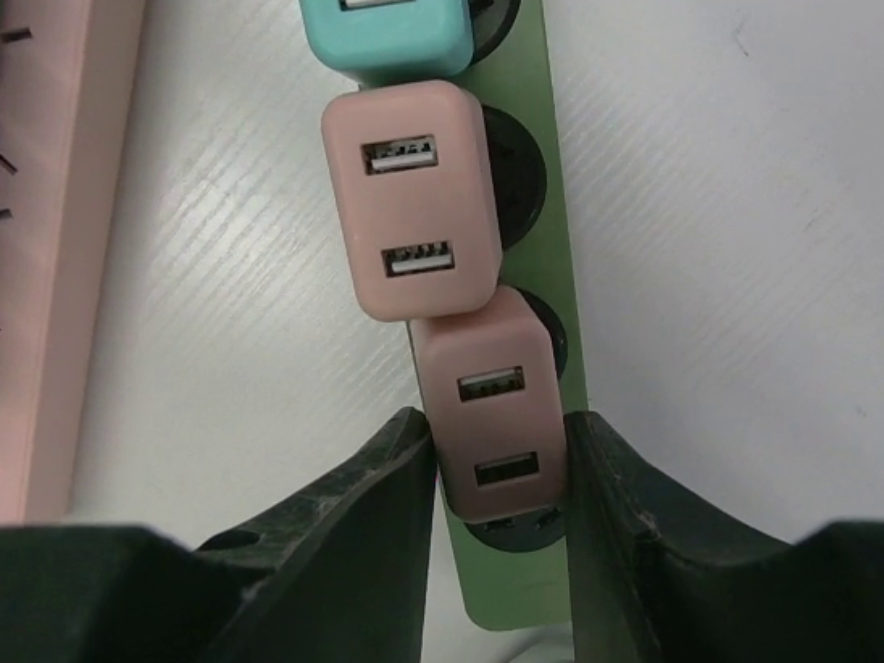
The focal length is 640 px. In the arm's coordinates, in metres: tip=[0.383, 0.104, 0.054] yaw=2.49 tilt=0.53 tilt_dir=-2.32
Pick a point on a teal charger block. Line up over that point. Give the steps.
Teal charger block: at (384, 16)
Spot straight below the gripper: (501, 414)
Error right in the image ≈ -0.018 m
Error up in the image ≈ 0.080 m
Image right, in the arm's axes = (cos(yaw), sin(yaw)) = (cos(2.49), sin(2.49)) = (-0.795, 0.606)
Image up, in the arm's axes = (-sin(yaw), cos(yaw)) = (-0.606, -0.795)
Move = error right · image right + error up · image up = -0.018 · (-0.795, 0.606) + 0.080 · (-0.606, -0.795) = (-0.034, -0.075) m
Target = tip + move = (0.383, 0.104) + (-0.034, -0.075) = (0.349, 0.029) m
Length of the move = √((-0.034)² + (-0.075)²) = 0.082 m
Lined up to begin with (within 0.02 m)? 0.082 ≥ 0.02, so no
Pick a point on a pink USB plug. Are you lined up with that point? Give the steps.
Pink USB plug: at (486, 363)
Spot straight below the gripper: (501, 414)
Error right in the image ≈ -0.004 m
Error up in the image ≈ 0.025 m
Image right, in the arm's axes = (cos(yaw), sin(yaw)) = (cos(2.49), sin(2.49)) = (-0.795, 0.606)
Image up, in the arm's axes = (-sin(yaw), cos(yaw)) = (-0.606, -0.795)
Move = error right · image right + error up · image up = -0.004 · (-0.795, 0.606) + 0.025 · (-0.606, -0.795) = (-0.012, -0.022) m
Target = tip + move = (0.383, 0.104) + (-0.012, -0.022) = (0.371, 0.082) m
Length of the move = √((-0.012)² + (-0.022)²) = 0.025 m
Lined up (within 0.02 m)? 0.025 ≥ 0.02, so no
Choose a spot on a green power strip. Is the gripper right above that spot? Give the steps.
Green power strip: at (510, 589)
Spot straight below the gripper: (501, 414)
Error right in the image ≈ 0.003 m
Error up in the image ≈ -0.065 m
Image right, in the arm's axes = (cos(yaw), sin(yaw)) = (cos(2.49), sin(2.49)) = (-0.795, 0.606)
Image up, in the arm's axes = (-sin(yaw), cos(yaw)) = (-0.606, -0.795)
Move = error right · image right + error up · image up = 0.003 · (-0.795, 0.606) + (-0.065) · (-0.606, -0.795) = (0.037, 0.053) m
Target = tip + move = (0.383, 0.104) + (0.037, 0.053) = (0.420, 0.157) m
Length of the move = √(0.037² + 0.053²) = 0.065 m
Lined up (within 0.02 m)? 0.065 ≥ 0.02, so no
